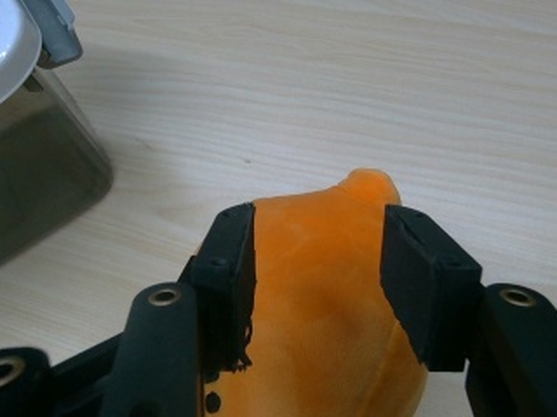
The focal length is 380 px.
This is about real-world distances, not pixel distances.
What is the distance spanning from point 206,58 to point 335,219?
0.26 m

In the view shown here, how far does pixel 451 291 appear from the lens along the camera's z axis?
2.77 inches

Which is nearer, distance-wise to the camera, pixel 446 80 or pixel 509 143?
pixel 509 143

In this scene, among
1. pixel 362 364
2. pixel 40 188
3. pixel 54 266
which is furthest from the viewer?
pixel 54 266

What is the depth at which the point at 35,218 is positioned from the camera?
10.39 inches

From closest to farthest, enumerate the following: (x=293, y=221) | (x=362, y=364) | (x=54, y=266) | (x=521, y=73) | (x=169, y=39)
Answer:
1. (x=362, y=364)
2. (x=293, y=221)
3. (x=54, y=266)
4. (x=521, y=73)
5. (x=169, y=39)

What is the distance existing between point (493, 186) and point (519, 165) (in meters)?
0.03

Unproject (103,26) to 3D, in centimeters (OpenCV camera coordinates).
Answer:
(-17.5, -18.2, 37.9)

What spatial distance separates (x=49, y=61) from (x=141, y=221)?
11.7cm

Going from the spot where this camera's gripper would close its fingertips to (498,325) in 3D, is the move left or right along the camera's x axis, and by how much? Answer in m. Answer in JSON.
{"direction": "right", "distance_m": 0.024}

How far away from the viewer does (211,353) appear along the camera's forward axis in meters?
0.08

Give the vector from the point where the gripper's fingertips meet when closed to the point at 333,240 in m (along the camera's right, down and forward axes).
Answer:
(0.009, 0.004, 0.029)

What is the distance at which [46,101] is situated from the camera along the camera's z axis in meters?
0.21

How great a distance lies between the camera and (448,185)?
0.863 ft

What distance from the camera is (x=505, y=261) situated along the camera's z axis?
23.6 centimetres

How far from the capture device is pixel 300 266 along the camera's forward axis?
13.4 cm

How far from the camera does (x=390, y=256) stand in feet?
0.31

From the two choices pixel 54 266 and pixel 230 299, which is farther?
pixel 54 266

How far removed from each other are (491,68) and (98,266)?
34.0cm

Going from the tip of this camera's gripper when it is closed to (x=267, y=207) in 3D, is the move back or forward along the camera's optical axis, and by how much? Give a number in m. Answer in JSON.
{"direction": "forward", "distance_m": 0.046}

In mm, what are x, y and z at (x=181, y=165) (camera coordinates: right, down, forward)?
(-75, -33, 295)

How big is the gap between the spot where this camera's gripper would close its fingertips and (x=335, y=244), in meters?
0.03

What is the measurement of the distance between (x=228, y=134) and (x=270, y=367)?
216mm

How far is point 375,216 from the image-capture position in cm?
14.9

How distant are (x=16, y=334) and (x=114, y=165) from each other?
0.14 metres

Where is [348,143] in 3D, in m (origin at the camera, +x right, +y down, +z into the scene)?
(0.054, -0.050, 0.287)

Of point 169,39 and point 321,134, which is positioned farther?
point 169,39
